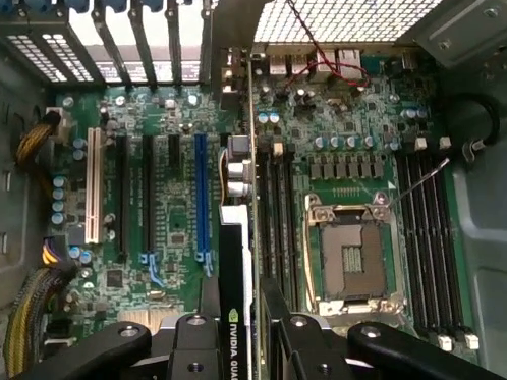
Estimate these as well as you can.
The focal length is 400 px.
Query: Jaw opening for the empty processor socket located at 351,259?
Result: 0.048 m.
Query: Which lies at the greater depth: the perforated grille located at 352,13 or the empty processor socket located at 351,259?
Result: The empty processor socket.
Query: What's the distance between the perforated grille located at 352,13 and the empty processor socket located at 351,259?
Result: 0.183 m.
